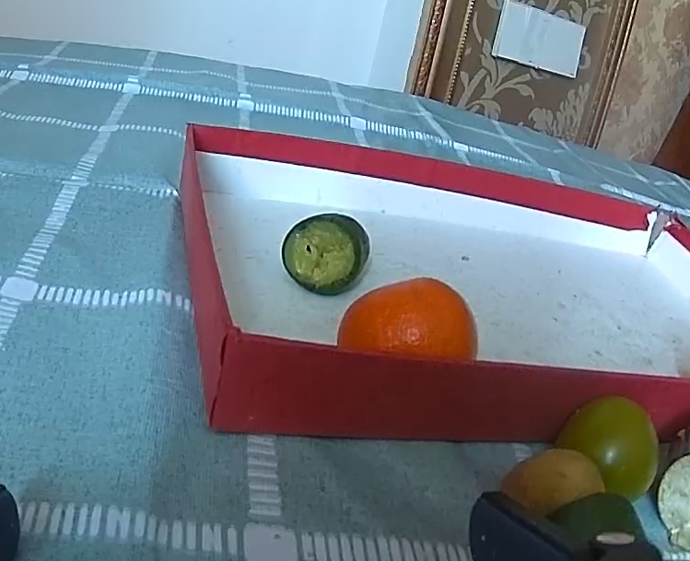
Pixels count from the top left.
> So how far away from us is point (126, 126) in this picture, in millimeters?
421 millimeters.
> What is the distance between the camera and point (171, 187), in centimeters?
34.2 centimeters.
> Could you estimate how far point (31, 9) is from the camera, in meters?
0.753 meters.
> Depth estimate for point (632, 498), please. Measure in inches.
7.7 inches.
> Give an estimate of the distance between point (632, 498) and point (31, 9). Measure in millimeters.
840 millimeters.
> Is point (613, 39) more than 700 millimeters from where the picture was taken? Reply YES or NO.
YES.
